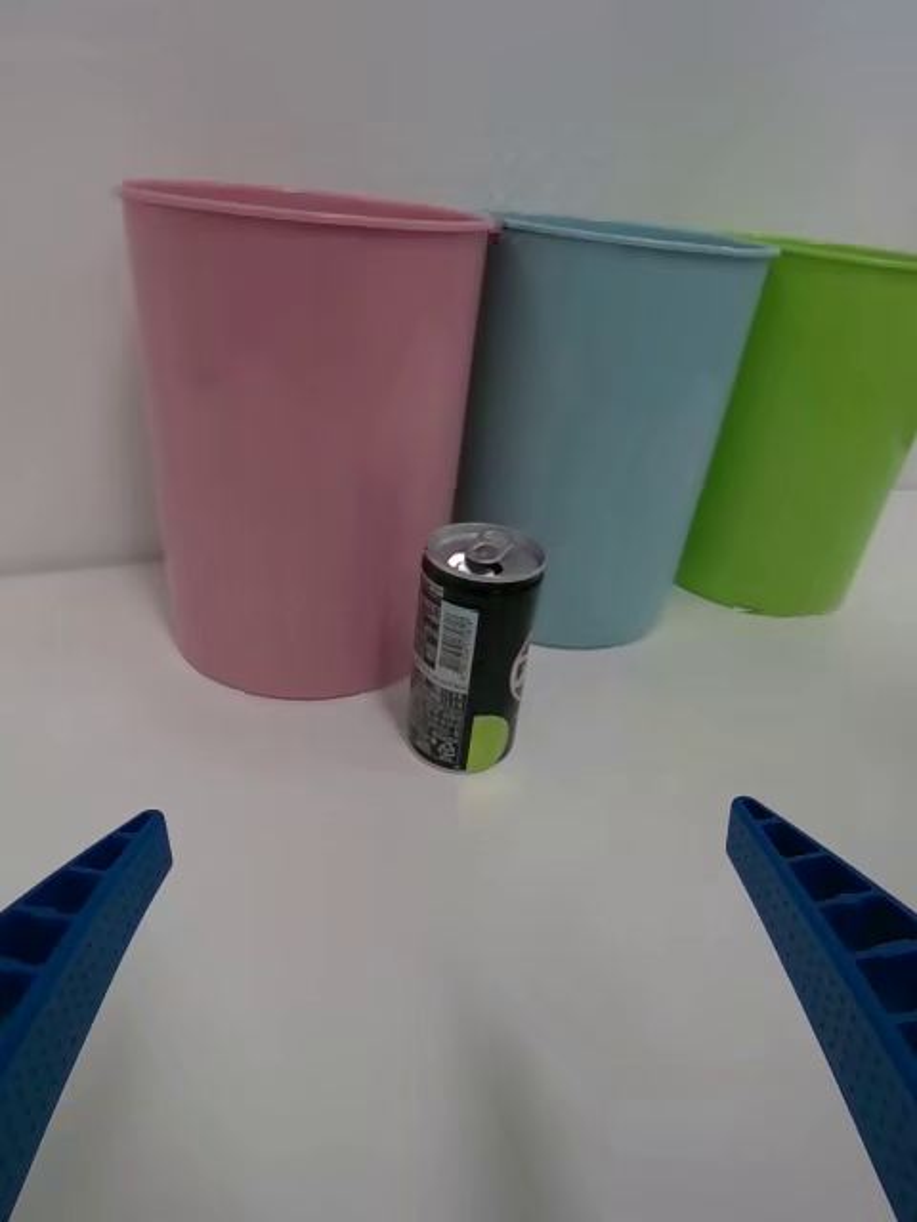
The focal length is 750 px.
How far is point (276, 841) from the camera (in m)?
0.30
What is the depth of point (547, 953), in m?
0.26
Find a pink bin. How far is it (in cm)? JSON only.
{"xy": [302, 430], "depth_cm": 31.1}
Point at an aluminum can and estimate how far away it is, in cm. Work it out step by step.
Position in the image: (476, 650)
Endpoints: (445, 770), (490, 526)
Size in pixels = sqrt((490 - 445)^2 + (770 - 526)^2) = 248 px
Actual size ≈ 11.3 cm
Depth = focal length * actual size / size in pixels = 750 * 11.3 / 248 = 34.2 cm
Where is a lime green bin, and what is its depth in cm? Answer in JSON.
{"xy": [818, 430], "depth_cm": 44.8}
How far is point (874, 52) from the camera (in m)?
0.50
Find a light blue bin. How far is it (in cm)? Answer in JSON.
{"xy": [591, 422], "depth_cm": 37.9}
